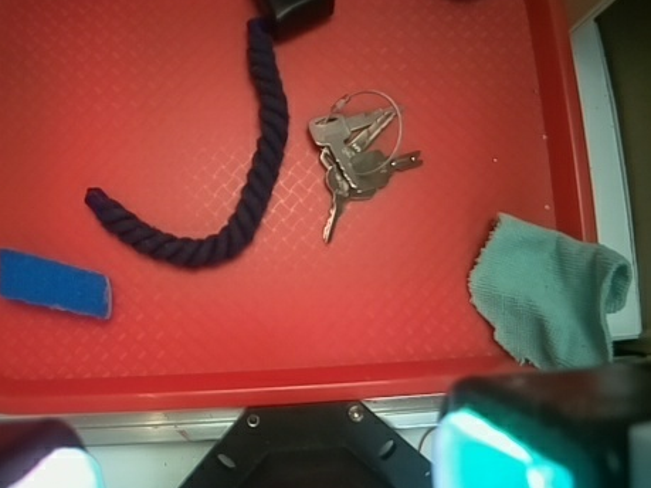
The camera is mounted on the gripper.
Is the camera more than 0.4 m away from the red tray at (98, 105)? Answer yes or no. No.
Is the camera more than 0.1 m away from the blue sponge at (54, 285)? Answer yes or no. Yes.
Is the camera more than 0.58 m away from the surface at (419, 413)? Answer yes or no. No.
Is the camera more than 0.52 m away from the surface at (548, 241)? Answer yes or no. No.
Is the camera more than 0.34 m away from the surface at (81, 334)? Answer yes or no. No.
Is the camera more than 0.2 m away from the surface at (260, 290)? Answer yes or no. Yes.
